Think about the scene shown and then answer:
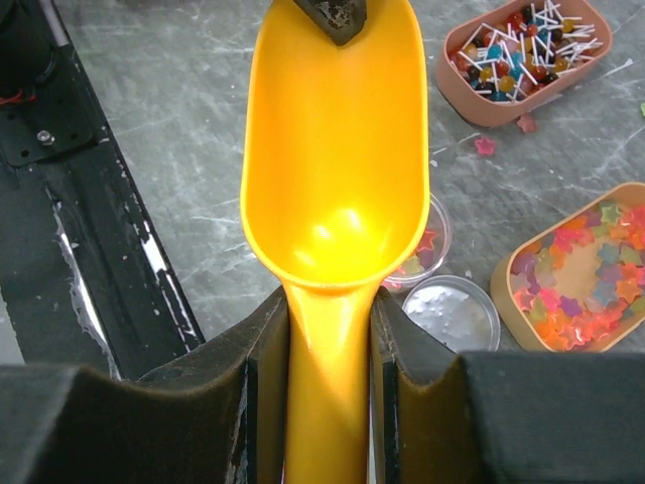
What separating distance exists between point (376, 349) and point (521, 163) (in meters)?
0.38

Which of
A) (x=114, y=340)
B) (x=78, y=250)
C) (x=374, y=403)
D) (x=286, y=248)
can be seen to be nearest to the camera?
(x=374, y=403)

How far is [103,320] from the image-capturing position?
13.77 inches

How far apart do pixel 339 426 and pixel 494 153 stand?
1.244 feet

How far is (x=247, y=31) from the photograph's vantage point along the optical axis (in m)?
0.45

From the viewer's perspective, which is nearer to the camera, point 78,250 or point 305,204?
point 305,204

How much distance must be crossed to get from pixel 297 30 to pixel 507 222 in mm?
312

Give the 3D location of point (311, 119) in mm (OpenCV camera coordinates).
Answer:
(-4, -43, 156)

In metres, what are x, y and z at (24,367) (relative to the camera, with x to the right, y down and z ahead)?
(-0.024, 0.010, 0.036)

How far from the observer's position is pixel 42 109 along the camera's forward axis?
0.40 meters

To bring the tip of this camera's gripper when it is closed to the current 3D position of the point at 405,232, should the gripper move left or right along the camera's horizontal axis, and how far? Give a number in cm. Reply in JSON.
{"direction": "right", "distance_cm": 2.1}

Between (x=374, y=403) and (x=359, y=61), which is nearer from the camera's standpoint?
(x=374, y=403)

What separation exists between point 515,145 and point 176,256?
339mm

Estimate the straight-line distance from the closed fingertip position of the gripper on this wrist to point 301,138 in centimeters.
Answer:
5.6

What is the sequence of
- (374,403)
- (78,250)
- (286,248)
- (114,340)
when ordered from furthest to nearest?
(78,250), (114,340), (286,248), (374,403)

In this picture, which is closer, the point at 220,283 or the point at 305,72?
the point at 305,72

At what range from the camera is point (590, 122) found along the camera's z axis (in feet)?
1.46

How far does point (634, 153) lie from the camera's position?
435mm

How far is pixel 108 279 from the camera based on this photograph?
0.36 meters

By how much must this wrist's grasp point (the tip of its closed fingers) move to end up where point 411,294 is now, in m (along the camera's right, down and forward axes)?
(0.072, 0.027, 0.220)

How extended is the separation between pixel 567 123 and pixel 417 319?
0.27m

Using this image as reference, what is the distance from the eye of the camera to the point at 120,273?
14.32 inches

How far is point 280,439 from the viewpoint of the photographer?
0.375 feet

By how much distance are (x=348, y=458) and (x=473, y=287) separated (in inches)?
11.39

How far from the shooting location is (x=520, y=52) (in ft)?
1.40

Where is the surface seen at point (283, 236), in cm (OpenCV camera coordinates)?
(-1.2, -0.2, 14.2)

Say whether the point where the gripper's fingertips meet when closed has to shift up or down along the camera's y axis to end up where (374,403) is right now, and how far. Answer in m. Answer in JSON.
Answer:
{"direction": "down", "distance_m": 0.024}
